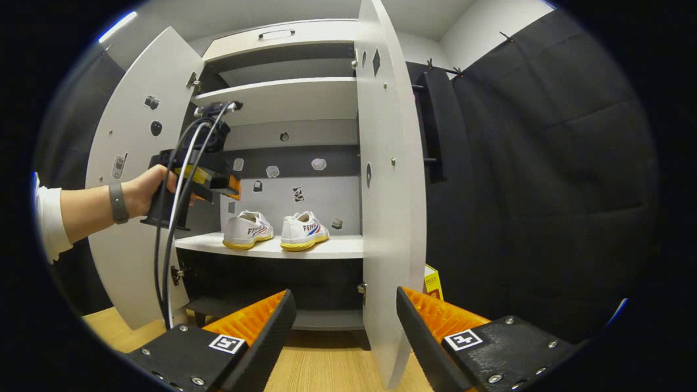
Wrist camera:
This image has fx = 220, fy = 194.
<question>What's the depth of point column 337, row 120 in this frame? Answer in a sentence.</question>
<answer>Measured from the camera, point column 337, row 120 is 714 millimetres away.</answer>
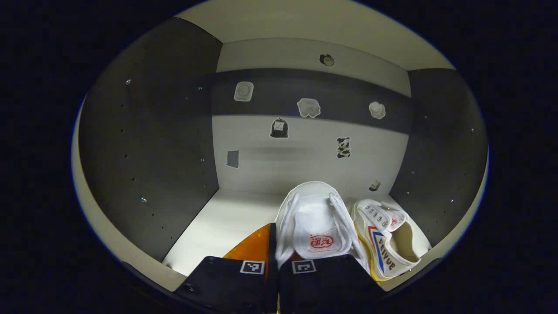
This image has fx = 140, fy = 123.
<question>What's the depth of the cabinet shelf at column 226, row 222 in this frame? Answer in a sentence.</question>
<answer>Measured from the camera, the cabinet shelf at column 226, row 222 is 223 millimetres away.</answer>
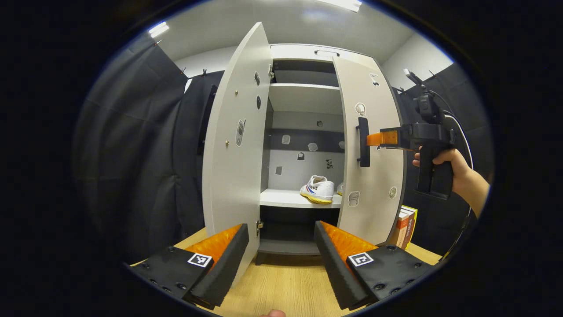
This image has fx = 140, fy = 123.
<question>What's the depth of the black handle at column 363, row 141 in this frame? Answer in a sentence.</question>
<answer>Measured from the camera, the black handle at column 363, row 141 is 322 millimetres away.</answer>
